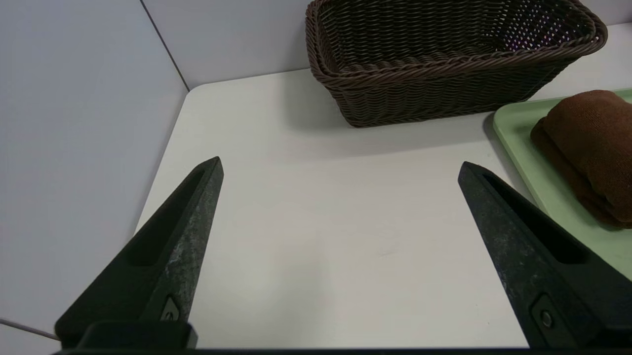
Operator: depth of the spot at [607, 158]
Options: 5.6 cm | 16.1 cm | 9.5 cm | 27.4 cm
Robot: 27.4 cm
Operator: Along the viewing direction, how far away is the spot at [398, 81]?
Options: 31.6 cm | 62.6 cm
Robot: 31.6 cm
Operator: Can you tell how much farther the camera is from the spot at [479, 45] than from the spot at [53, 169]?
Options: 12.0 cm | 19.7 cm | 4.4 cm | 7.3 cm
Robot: 19.7 cm
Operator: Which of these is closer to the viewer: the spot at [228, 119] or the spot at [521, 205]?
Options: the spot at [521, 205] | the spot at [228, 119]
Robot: the spot at [521, 205]
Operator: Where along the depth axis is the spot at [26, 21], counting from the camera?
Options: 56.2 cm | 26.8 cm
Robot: 26.8 cm
